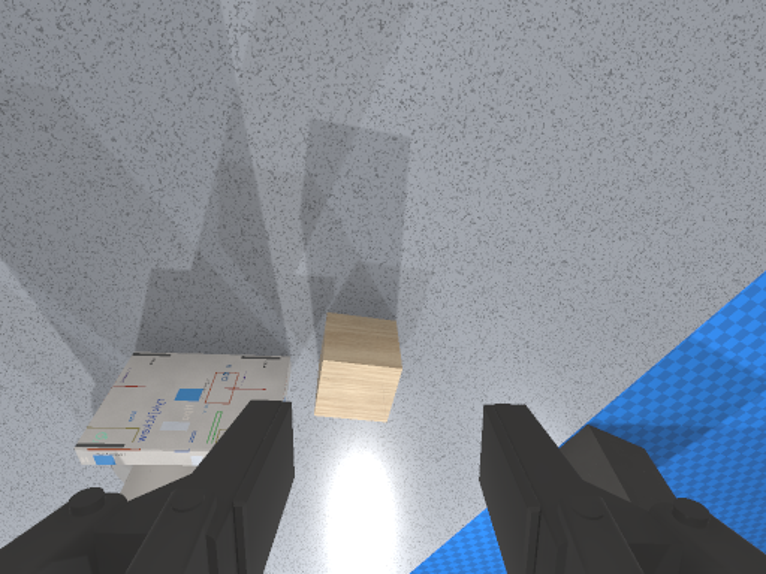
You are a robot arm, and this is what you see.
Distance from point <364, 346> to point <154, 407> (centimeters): 12.8
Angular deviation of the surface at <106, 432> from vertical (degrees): 0
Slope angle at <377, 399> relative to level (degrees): 0
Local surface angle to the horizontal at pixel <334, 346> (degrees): 90
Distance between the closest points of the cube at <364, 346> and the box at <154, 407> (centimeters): 2.0
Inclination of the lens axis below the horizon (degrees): 57
